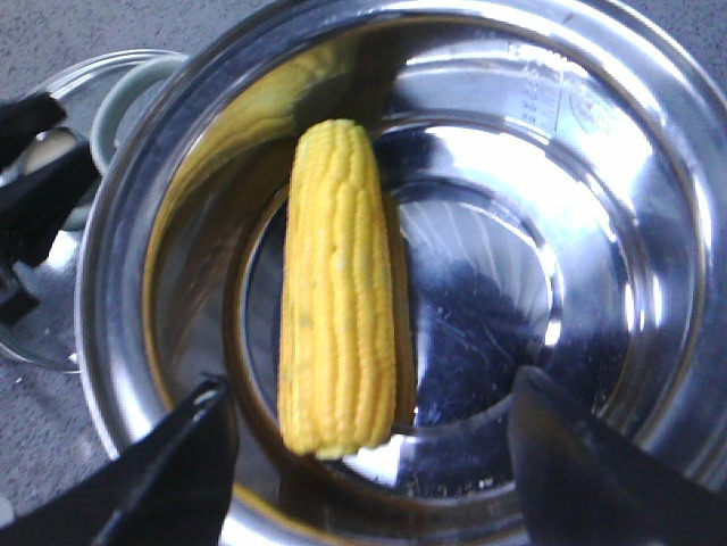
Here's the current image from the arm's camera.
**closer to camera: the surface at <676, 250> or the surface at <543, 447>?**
surface at <543, 447>

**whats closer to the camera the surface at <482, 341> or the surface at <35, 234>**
surface at <482, 341>

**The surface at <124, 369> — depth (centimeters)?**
20.4

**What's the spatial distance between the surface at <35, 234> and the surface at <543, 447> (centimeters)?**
32.1

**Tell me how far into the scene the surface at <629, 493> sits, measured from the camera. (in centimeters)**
7.2

